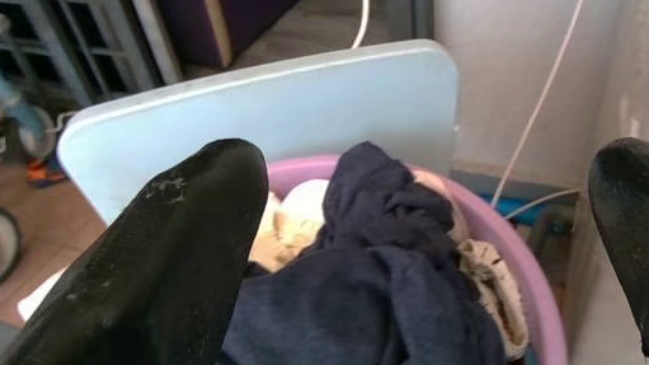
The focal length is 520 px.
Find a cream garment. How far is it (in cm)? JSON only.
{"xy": [483, 265], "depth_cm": 40.0}
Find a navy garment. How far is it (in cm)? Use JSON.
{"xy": [363, 344], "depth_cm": 26.3}
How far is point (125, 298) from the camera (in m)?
0.058
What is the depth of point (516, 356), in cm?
34.6
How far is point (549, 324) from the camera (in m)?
0.338
